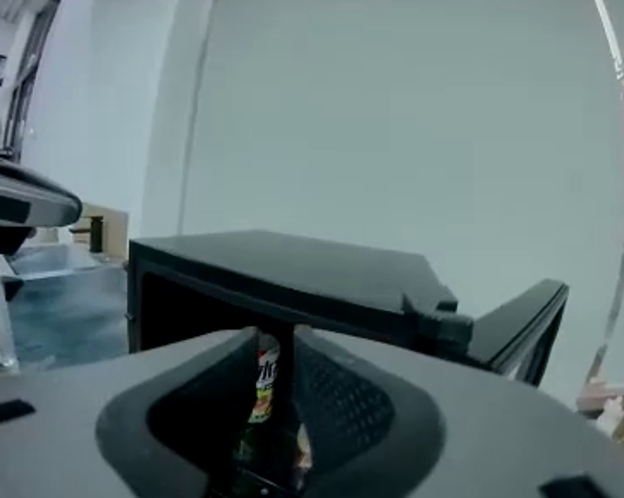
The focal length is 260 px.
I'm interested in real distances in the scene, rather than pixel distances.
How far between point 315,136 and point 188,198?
62.8 centimetres

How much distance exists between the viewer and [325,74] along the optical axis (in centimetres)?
78.9

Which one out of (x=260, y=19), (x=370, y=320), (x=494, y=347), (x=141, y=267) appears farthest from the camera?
(x=260, y=19)

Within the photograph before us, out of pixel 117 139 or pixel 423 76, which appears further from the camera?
pixel 117 139

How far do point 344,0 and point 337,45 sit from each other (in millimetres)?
210

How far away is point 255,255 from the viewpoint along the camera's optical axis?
33.3cm

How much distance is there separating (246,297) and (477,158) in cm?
78.4

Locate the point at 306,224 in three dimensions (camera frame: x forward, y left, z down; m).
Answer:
(0.903, 0.017, -0.086)

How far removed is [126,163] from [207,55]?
24.78 inches

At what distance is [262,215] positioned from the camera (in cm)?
95.1

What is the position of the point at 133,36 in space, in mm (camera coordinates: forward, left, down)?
(832, 888, -1031)

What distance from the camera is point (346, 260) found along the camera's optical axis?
1.244 feet

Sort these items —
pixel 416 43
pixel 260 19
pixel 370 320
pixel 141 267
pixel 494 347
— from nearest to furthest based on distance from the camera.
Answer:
pixel 494 347 < pixel 370 320 < pixel 141 267 < pixel 416 43 < pixel 260 19

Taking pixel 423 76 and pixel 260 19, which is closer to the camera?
pixel 423 76

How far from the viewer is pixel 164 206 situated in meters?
0.981

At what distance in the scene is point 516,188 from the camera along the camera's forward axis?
66.9 cm

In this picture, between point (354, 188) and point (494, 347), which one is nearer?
point (494, 347)

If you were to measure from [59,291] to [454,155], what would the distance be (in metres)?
1.321

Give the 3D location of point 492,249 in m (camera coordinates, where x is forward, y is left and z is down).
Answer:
(0.724, -0.545, 0.021)

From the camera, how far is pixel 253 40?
0.842 m

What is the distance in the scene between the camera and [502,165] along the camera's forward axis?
26.45 inches

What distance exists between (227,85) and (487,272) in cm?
118.6

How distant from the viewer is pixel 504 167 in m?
0.671
